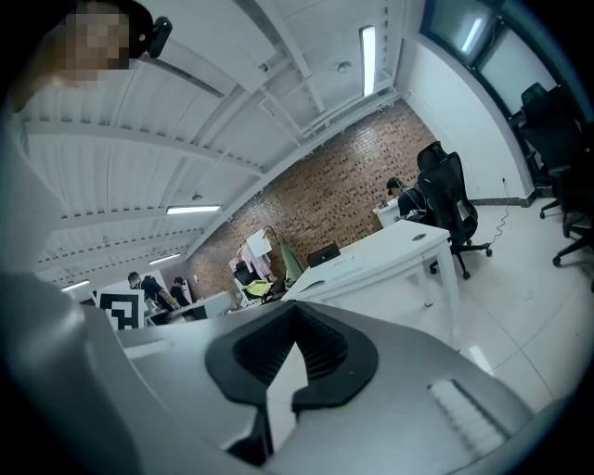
which one closer to camera, point x=220, y=164 or point x=285, y=228?
=> point x=220, y=164
In this image, which is closer: point x=371, y=230 or the table at pixel x=390, y=252? If something is missing from the image, reply "unknown".
=> table at pixel x=390, y=252
